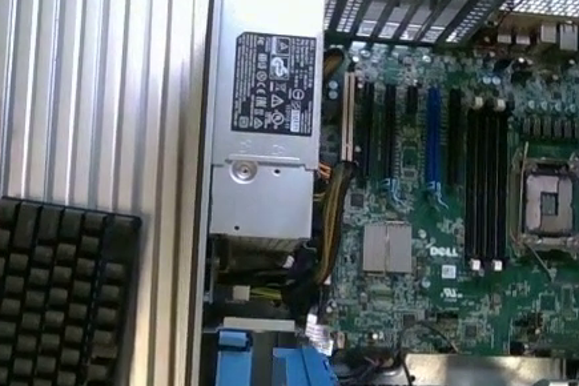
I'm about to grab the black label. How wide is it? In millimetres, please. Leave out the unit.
50
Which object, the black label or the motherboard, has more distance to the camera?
motherboard
